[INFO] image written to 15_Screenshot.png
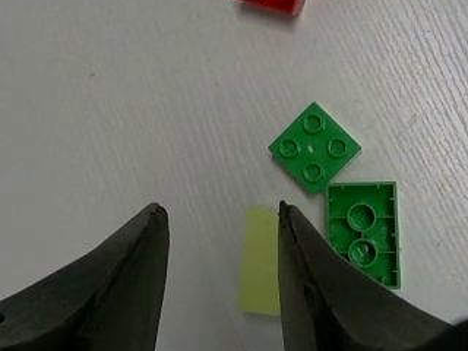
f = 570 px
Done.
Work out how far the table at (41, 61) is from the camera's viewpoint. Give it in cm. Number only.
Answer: 32.3
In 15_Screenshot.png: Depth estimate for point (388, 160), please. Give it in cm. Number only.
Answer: 27.7
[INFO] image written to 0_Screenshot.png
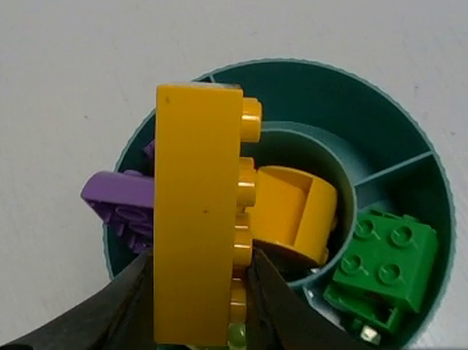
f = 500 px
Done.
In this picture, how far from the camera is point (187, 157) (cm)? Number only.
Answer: 11.4
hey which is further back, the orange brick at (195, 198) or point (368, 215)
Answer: point (368, 215)
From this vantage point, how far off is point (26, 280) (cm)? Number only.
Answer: 30.8
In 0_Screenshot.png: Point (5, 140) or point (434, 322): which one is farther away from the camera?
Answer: point (5, 140)
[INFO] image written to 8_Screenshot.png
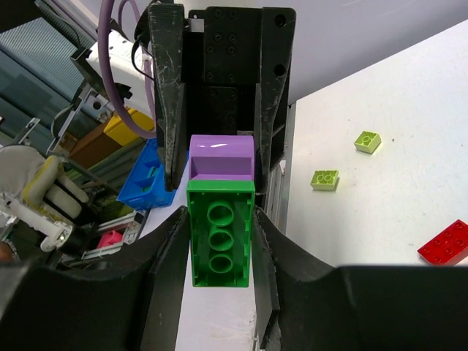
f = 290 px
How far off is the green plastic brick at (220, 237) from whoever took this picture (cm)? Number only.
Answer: 14.7
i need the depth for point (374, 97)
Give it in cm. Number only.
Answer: 59.4
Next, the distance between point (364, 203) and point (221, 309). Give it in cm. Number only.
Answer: 31.3
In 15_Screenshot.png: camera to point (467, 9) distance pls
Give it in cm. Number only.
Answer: 27.0
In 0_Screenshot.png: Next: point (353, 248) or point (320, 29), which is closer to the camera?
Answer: point (353, 248)
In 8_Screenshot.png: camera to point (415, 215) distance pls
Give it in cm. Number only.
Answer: 40.7
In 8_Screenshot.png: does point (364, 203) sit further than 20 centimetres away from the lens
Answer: Yes
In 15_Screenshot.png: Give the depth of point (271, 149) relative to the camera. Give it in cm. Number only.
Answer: 27.1
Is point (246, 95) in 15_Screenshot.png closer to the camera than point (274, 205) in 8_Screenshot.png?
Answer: Yes
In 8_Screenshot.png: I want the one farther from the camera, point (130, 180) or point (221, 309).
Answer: point (130, 180)
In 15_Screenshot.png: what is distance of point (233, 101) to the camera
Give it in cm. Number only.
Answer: 29.6
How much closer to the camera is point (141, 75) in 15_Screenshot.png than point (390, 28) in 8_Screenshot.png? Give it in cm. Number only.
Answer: 31.9
